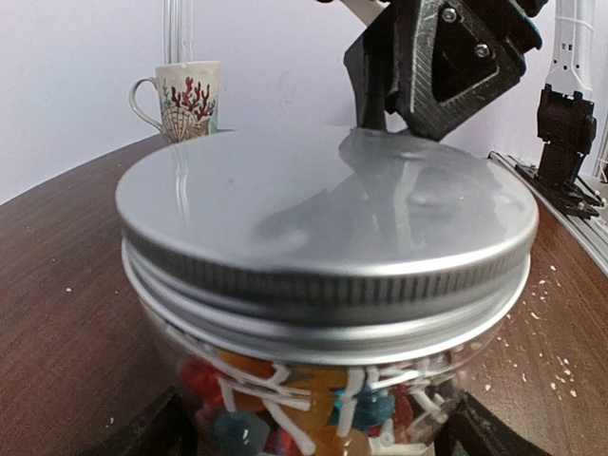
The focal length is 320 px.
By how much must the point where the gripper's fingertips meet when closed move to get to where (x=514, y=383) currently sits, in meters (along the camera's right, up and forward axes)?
(0.099, -0.019, 0.033)

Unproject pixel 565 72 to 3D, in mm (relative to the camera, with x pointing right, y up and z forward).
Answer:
(336, 219, 291)

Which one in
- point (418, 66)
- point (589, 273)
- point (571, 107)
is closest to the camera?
point (418, 66)

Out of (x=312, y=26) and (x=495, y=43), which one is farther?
(x=312, y=26)

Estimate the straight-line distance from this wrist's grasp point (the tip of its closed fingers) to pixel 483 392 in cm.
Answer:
8.7

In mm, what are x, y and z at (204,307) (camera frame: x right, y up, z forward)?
(-17, -11, 48)

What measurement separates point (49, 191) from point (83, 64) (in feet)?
0.847

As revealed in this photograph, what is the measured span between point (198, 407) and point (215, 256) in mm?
45

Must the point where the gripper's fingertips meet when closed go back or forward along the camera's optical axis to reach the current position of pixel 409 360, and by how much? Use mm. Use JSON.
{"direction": "back", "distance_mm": 44}

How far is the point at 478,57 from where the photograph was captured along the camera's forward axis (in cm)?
11.0

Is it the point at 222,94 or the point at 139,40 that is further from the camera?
the point at 222,94

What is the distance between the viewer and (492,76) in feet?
0.347

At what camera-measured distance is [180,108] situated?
0.373 m

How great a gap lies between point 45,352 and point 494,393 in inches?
9.10

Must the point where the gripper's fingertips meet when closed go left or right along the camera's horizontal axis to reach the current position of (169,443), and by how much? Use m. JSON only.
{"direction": "left", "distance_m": 0.041}

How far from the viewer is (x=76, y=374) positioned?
0.118m

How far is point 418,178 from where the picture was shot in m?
0.070

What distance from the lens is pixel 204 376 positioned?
0.056 metres

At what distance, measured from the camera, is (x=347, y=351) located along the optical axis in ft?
0.153

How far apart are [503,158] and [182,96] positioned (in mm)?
583

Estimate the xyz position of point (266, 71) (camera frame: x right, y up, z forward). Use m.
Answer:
(-0.098, 0.358, 0.622)

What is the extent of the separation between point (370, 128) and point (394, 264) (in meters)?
0.084

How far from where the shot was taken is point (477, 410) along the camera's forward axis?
0.069m

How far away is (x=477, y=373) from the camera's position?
5.25 inches

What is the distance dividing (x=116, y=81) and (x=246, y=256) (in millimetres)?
659

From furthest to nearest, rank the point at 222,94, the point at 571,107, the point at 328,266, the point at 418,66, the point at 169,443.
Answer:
the point at 222,94 > the point at 571,107 > the point at 418,66 > the point at 169,443 > the point at 328,266

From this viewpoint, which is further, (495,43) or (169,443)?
(495,43)
